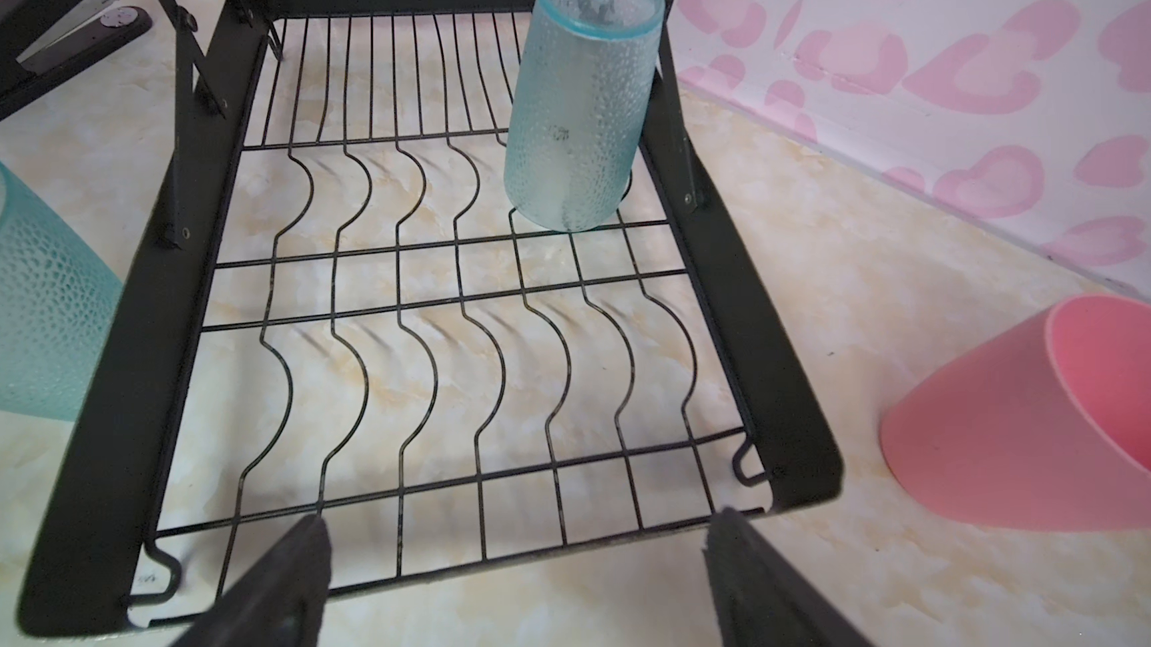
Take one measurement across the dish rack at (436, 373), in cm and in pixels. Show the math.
Actual span ≈ 29.6 cm
Edges: (133, 259), (781, 325)
Span in pixels = √((781 - 133)² + (325 - 259)²) = 651 px
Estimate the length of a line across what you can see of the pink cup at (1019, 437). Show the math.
Actual span ≈ 8.4 cm
Edges: (1019, 324), (1019, 527)
Span in pixels = 527 - 324 = 203 px
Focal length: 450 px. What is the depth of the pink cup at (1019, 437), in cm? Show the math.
Distance = focal length × actual span / span in pixels = 450 × 8.4 / 203 = 18.6 cm
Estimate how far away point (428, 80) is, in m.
0.355
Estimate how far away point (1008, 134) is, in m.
0.323
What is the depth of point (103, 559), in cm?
16.4
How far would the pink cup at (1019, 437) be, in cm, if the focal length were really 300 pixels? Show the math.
Distance = focal length × actual span / span in pixels = 300 × 8.4 / 203 = 12.4 cm
